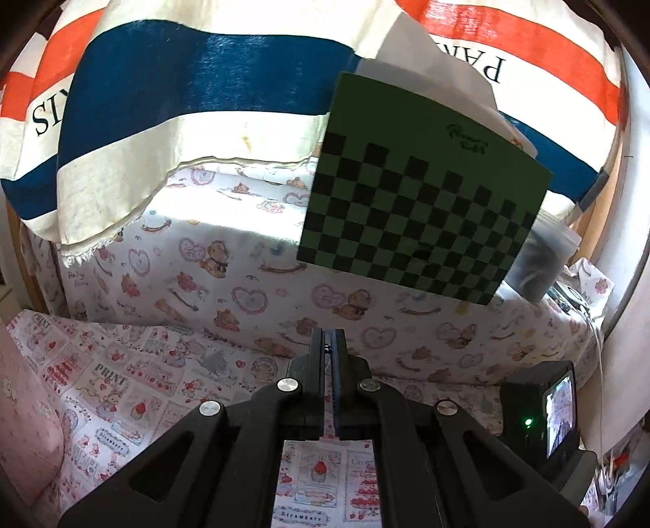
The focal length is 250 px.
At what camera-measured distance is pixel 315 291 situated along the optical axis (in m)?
0.220

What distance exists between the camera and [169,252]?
0.210 m

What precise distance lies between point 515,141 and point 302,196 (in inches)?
9.26

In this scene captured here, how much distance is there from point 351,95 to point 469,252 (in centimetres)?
13.7

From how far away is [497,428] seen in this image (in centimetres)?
22.0

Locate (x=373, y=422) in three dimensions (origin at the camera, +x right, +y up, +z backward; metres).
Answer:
(0.016, -0.047, -0.066)

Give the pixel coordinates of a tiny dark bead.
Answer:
(326, 346)

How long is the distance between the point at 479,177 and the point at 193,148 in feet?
0.668

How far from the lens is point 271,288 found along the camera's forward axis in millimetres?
223

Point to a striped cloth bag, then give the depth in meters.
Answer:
(183, 102), 0.117 meters

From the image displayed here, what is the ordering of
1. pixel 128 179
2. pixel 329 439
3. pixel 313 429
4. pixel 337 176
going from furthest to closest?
1. pixel 329 439
2. pixel 337 176
3. pixel 128 179
4. pixel 313 429

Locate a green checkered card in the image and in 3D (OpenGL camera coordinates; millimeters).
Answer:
(418, 191), at (61, 51, -146)

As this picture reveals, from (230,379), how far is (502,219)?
0.934 feet

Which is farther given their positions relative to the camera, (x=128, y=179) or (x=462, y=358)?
(x=462, y=358)

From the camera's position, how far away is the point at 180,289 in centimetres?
23.4

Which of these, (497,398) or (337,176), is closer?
(337,176)

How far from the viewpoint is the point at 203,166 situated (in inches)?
10.58

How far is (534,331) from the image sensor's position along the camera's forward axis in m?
0.227

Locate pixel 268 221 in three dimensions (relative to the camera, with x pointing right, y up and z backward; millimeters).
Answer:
(-51, 46, -223)

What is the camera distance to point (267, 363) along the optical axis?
25.8 cm

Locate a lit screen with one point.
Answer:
(560,416)
